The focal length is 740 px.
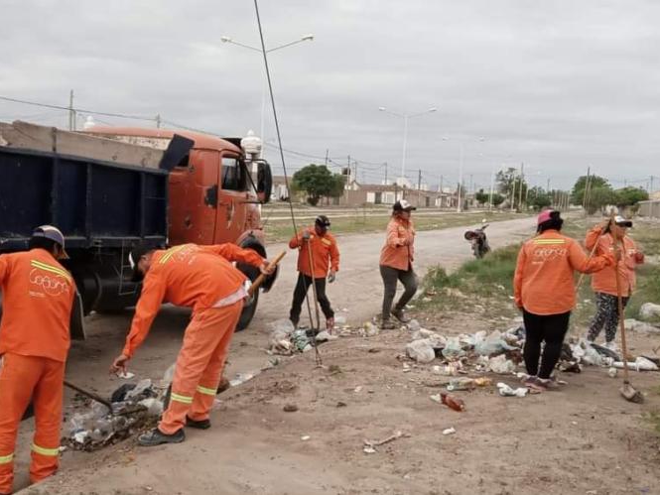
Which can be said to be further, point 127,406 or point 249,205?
point 249,205

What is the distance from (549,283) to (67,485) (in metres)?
4.01

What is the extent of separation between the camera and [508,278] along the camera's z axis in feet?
46.0

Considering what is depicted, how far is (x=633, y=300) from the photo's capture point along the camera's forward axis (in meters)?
11.5

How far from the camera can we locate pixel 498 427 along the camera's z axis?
5268mm

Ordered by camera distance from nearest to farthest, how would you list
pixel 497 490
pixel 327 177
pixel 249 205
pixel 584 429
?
pixel 497 490
pixel 584 429
pixel 249 205
pixel 327 177

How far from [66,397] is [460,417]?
343cm

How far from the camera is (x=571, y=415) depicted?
5.59 m

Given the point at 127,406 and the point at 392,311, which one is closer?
the point at 127,406

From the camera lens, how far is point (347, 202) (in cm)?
7570

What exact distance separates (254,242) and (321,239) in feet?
3.36

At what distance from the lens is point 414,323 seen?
9482mm

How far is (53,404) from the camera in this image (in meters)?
4.56

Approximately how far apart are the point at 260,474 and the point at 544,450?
1.86 metres

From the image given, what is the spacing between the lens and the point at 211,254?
5.30m

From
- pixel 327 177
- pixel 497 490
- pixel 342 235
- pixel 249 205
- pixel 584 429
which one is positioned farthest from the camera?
pixel 327 177

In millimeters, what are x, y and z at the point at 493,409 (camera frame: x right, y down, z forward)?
(1271, 1256, 5713)

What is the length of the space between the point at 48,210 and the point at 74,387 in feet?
5.84

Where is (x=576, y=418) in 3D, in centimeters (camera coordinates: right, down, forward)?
(184, 128, 552)

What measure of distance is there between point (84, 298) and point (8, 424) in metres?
3.25

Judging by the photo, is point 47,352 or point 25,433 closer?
point 47,352

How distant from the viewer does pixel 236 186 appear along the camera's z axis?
9.50 meters

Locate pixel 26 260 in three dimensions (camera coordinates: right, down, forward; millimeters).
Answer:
(-1848, 78, 4464)
